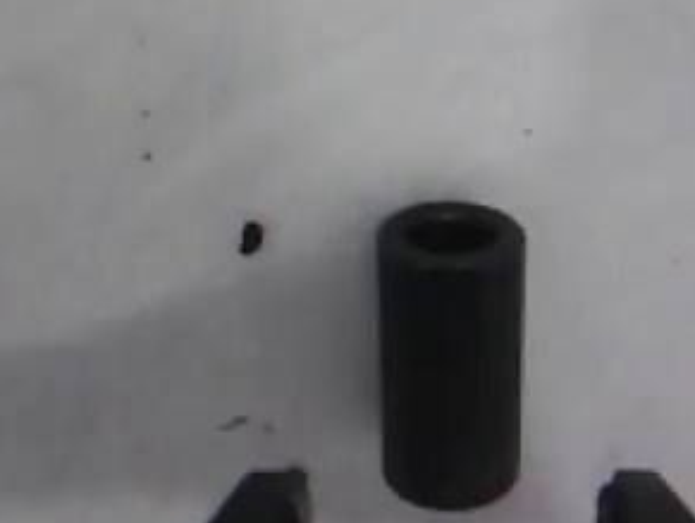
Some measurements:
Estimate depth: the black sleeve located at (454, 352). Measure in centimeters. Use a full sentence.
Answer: The black sleeve located at (454, 352) lies at roughly 14.5 centimeters from the camera.
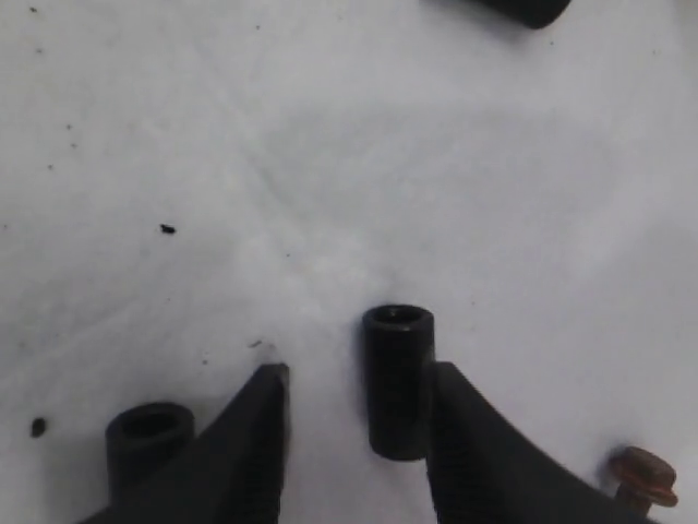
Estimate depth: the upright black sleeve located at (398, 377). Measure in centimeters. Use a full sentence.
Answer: The upright black sleeve located at (398, 377) lies at roughly 12.8 centimeters from the camera.
